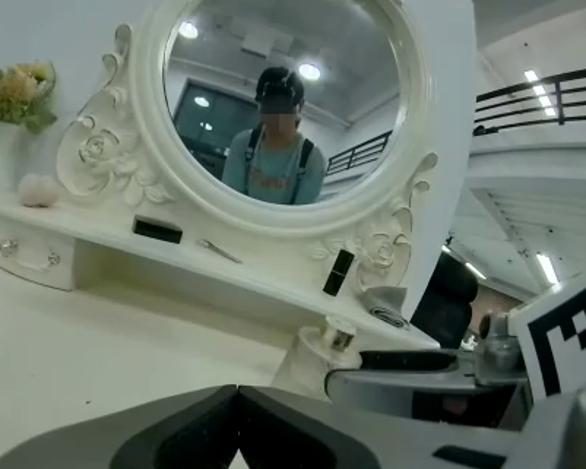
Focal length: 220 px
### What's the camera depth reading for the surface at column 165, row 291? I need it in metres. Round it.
I'd estimate 0.29m.

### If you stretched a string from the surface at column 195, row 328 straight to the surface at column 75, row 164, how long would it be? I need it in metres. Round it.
That's roughly 0.32m.

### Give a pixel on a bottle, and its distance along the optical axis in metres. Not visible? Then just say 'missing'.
column 319, row 347, 0.18m

